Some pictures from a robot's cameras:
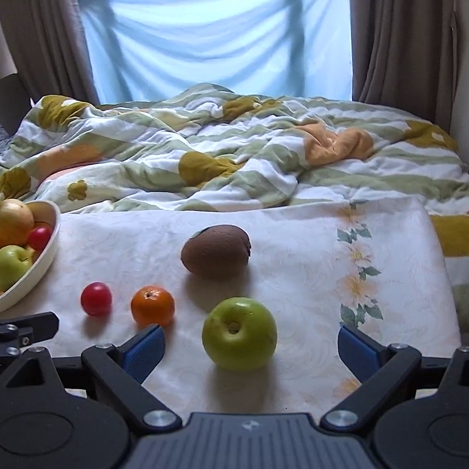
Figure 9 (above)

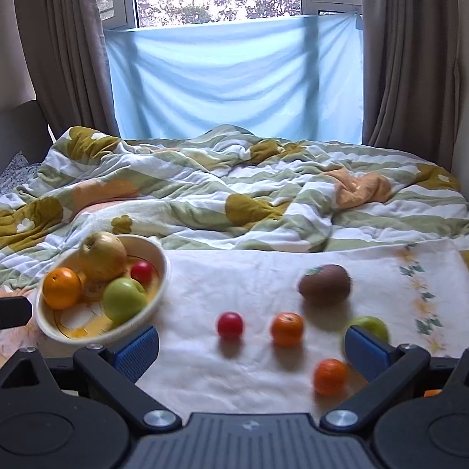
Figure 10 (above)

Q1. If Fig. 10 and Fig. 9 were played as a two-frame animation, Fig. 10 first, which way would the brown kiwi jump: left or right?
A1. left

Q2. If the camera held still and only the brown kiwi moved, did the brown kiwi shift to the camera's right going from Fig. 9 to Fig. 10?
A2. yes

